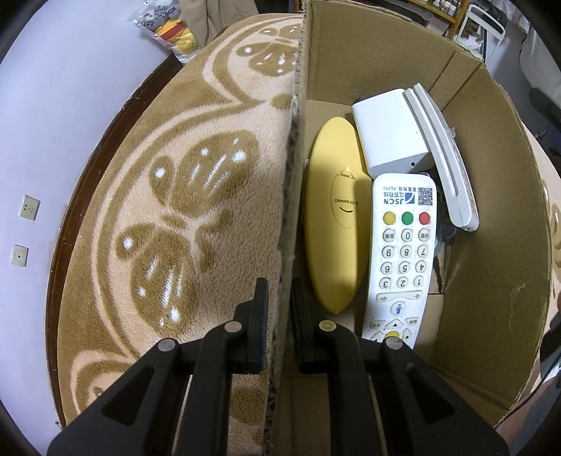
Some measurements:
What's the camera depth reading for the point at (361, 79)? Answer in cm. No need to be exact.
~14cm
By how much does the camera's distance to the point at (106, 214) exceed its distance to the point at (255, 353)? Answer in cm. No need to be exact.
~12cm
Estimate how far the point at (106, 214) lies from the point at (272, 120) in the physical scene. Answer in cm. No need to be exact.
~20cm
